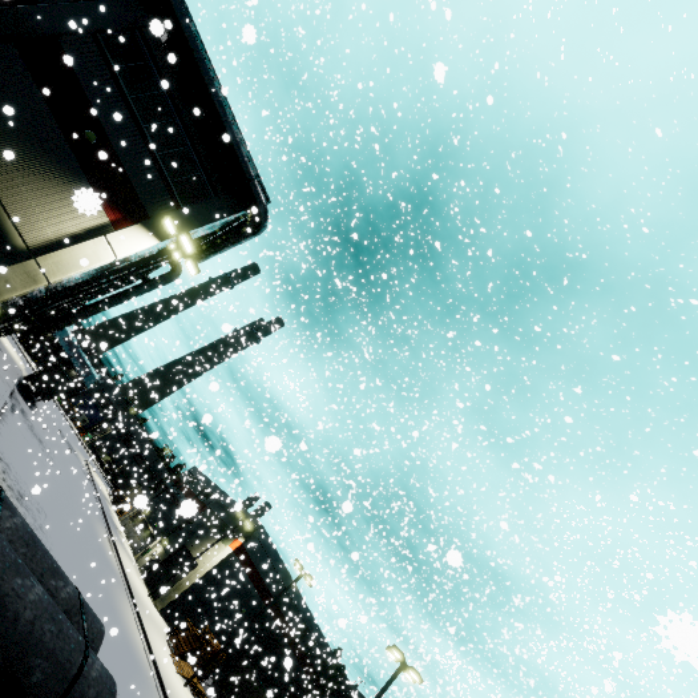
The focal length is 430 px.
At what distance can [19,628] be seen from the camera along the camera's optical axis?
299cm

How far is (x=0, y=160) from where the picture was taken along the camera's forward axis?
47.9 feet

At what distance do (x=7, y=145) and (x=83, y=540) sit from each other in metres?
22.4

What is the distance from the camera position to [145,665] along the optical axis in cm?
2182

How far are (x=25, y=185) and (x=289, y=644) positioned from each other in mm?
46635

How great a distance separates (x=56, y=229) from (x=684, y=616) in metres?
19.4

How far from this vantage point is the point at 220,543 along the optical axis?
41.8 metres

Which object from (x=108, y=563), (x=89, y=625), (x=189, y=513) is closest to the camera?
(x=189, y=513)

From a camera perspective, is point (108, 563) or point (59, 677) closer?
point (59, 677)

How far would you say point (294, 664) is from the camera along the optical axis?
145 feet

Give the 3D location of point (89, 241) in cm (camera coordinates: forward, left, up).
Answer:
(1608, 1006, 416)

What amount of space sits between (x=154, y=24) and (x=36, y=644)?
242 inches

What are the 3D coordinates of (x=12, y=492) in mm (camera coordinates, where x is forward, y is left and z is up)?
(17769, 14436, -6125)

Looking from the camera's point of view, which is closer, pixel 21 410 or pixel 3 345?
pixel 21 410

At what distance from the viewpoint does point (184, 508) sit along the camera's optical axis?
3.03m

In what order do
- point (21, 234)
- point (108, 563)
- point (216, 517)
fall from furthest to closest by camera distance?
point (216, 517), point (108, 563), point (21, 234)

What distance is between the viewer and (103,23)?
16.1m

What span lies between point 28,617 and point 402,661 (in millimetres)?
24824

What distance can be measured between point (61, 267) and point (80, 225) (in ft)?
6.03

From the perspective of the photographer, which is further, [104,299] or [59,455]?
[59,455]

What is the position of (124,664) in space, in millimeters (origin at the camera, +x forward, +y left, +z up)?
(18324, 9868, -13728)

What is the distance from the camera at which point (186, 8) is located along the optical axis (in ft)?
58.9

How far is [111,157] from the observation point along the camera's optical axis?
54.5ft
